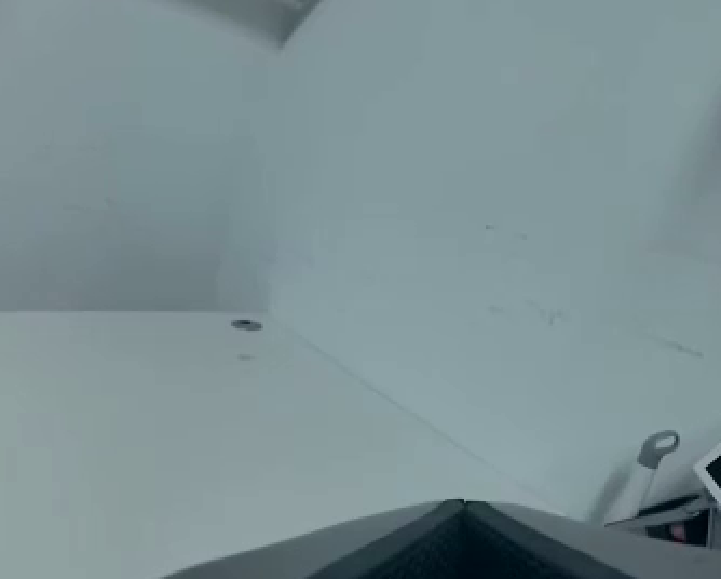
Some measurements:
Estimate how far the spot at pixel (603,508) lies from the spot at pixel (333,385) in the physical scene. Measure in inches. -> 17.9 in
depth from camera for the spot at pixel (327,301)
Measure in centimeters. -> 70.0 cm
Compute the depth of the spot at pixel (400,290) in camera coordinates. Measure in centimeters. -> 54.6 cm
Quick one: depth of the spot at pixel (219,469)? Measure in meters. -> 0.318 m
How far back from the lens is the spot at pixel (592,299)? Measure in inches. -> 12.4 in
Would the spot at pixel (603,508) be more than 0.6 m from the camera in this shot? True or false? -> False
